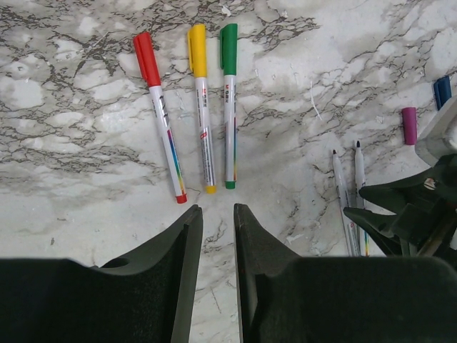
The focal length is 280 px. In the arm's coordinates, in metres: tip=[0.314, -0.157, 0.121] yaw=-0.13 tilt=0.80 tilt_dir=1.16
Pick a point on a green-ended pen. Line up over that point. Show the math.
Green-ended pen: at (229, 33)
Spot straight below the gripper: (189, 182)
Gap right in the picture ≈ 0.034 m
Gap up in the picture ≈ 0.125 m
Picture right, in the arm's axes = (cos(yaw), sin(yaw)) = (cos(-0.13), sin(-0.13)) = (0.992, -0.130)
Picture up, in the arm's axes = (-sin(yaw), cos(yaw)) = (0.130, 0.992)
Move = gap right × picture right + gap up × picture up = 0.034 × (0.992, -0.130) + 0.125 × (0.130, 0.992) = (0.050, 0.120) m
New position = tip + move = (0.314, -0.157) + (0.050, 0.120) = (0.364, -0.037) m
Distance to move = √(0.050² + 0.120²) = 0.130 m
Lined up already (within 0.02 m)? 0.130 ≥ 0.02, so no
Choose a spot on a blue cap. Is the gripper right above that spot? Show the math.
Blue cap: at (441, 87)
Spot straight below the gripper: (189, 182)
Gap right in the picture ≈ 0.279 m
Gap up in the picture ≈ 0.096 m
Picture right, in the arm's axes = (cos(yaw), sin(yaw)) = (cos(-0.13), sin(-0.13)) = (0.992, -0.130)
Picture up, in the arm's axes = (-sin(yaw), cos(yaw)) = (0.130, 0.992)
Move = gap right × picture right + gap up × picture up = 0.279 × (0.992, -0.130) + 0.096 × (0.130, 0.992) = (0.289, 0.059) m
New position = tip + move = (0.314, -0.157) + (0.289, 0.059) = (0.603, -0.098) m
Distance to move = √(0.289² + 0.059²) = 0.295 m
Lined up (within 0.02 m)? 0.295 ≥ 0.02, so no
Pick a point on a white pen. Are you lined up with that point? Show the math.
White pen: at (341, 189)
Spot straight below the gripper: (189, 182)
Gap right in the picture ≈ 0.158 m
Gap up in the picture ≈ -0.014 m
Picture right, in the arm's axes = (cos(yaw), sin(yaw)) = (cos(-0.13), sin(-0.13)) = (0.992, -0.130)
Picture up, in the arm's axes = (-sin(yaw), cos(yaw)) = (0.130, 0.992)
Move = gap right × picture right + gap up × picture up = 0.158 × (0.992, -0.130) + (-0.014) × (0.130, 0.992) = (0.155, -0.034) m
New position = tip + move = (0.314, -0.157) + (0.155, -0.034) = (0.469, -0.191) m
Distance to move = √(0.155² + (-0.034)²) = 0.159 m
Lined up (within 0.02 m)? 0.159 ≥ 0.02, so no
